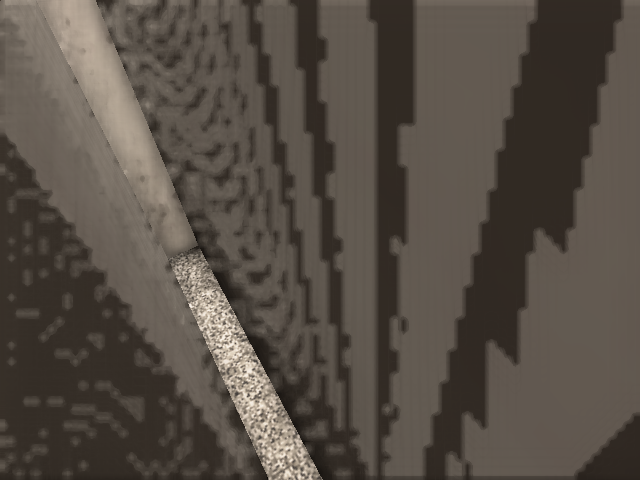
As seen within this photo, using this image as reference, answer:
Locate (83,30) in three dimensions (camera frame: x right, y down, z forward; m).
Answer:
(-0.382, -0.339, 0.778)

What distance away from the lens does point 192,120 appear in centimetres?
38.4

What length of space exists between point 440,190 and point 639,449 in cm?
5.9

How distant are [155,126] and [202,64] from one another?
557 mm

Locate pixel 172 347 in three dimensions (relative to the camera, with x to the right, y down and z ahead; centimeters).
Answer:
(-8.6, 6.3, 28.0)

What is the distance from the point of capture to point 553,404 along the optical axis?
3.94 inches

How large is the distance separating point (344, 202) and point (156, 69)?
0.363 m

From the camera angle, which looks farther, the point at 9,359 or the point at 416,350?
the point at 416,350

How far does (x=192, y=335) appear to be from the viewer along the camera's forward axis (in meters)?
0.581

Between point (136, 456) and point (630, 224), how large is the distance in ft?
0.329

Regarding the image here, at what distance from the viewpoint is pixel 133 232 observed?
16.36 inches

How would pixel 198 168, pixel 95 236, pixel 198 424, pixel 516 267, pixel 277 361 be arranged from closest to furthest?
pixel 516 267 → pixel 95 236 → pixel 198 424 → pixel 198 168 → pixel 277 361

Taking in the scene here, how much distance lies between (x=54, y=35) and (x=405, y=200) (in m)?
0.841

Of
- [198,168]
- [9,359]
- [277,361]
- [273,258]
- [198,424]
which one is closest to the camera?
[9,359]

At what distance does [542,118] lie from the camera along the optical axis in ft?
0.232

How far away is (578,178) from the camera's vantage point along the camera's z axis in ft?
0.228

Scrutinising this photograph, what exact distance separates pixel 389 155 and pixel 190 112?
0.294 m

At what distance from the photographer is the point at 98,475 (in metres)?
0.075

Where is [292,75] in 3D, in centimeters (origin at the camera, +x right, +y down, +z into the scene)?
(-0.9, -5.2, 15.1)

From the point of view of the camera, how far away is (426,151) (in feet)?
0.334

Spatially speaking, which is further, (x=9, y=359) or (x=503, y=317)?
(x=503, y=317)

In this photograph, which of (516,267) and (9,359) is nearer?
(9,359)

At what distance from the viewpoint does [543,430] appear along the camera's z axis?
0.108 metres
